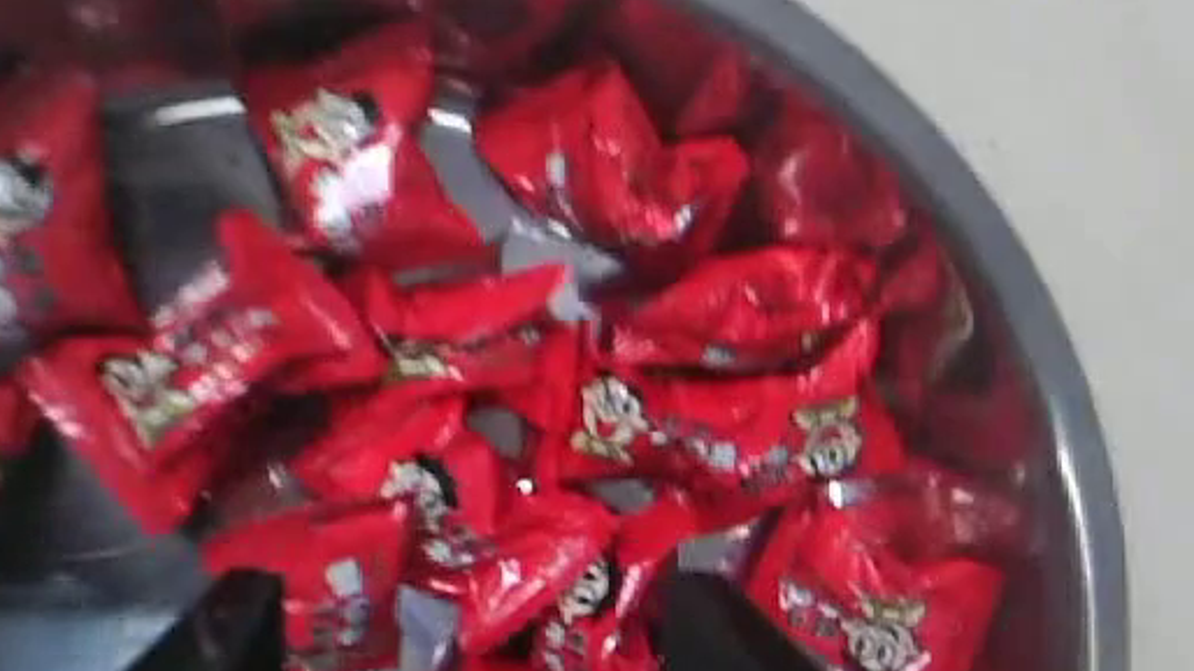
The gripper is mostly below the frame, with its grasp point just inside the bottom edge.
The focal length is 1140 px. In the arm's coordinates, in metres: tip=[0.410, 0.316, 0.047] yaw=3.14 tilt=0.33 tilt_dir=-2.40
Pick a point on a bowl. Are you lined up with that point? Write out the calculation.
Bowl: pixel (1055, 433)
Going straight down, the gripper lands at: (404, 535)
Offset right in the image ≈ 0.095 m
Offset up in the image ≈ 0.014 m
Image right, in the arm's axes = (cos(yaw), sin(yaw)) = (cos(3.14), sin(3.14)) = (-1.000, 0.002)
Image up, in the arm's axes = (-sin(yaw), cos(yaw)) = (-0.002, -1.000)
Move = offset right × image right + offset up × image up = 0.095 × (-1.000, 0.002) + 0.014 × (-0.002, -1.000) = (-0.095, -0.014) m
New position = tip + move = (0.410, 0.316) + (-0.095, -0.014) = (0.315, 0.302) m
Distance to move = √((-0.095)² + (-0.014)²) = 0.096 m
Lined up (within 0.02 m)? 0.096 ≥ 0.02, so no
